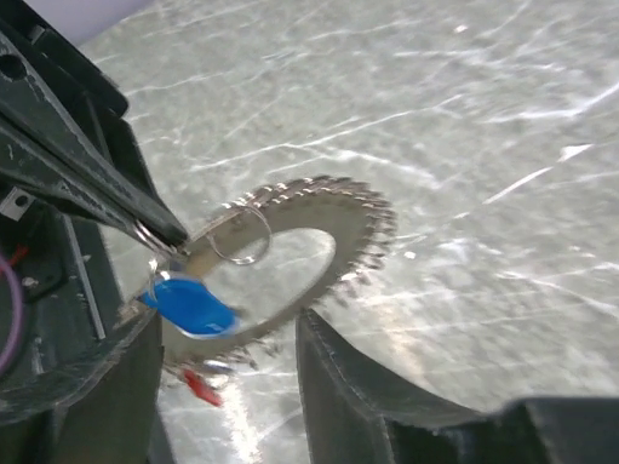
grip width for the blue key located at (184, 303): 17 mm
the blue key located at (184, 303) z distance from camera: 167 mm
